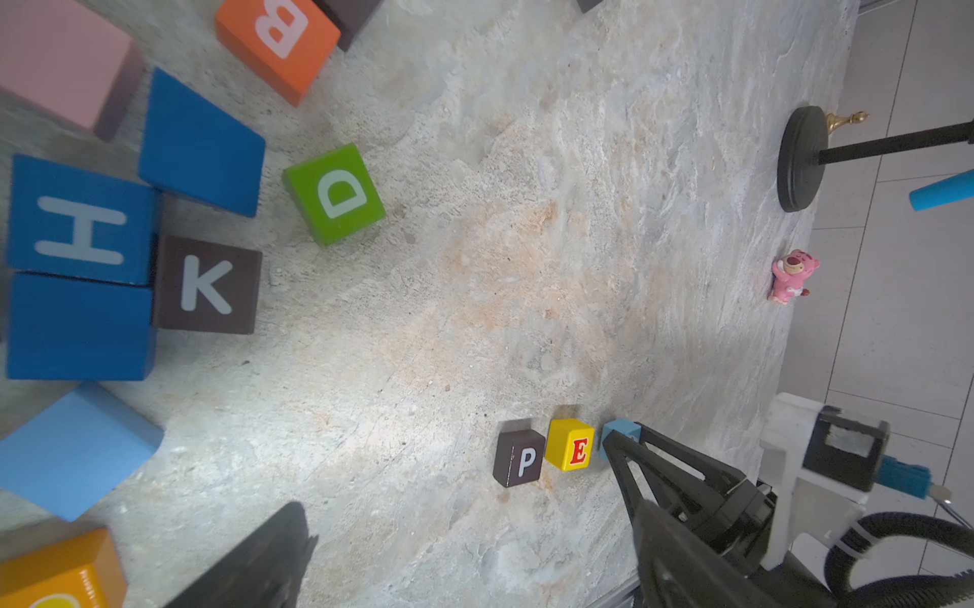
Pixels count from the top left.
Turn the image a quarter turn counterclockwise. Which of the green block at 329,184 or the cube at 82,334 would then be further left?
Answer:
The green block.
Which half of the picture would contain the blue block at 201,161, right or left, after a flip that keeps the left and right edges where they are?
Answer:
Left.
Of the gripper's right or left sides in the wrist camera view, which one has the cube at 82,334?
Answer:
Left.
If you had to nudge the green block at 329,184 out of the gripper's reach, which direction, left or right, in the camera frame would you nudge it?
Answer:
Left.
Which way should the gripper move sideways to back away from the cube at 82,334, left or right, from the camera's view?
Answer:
Right.
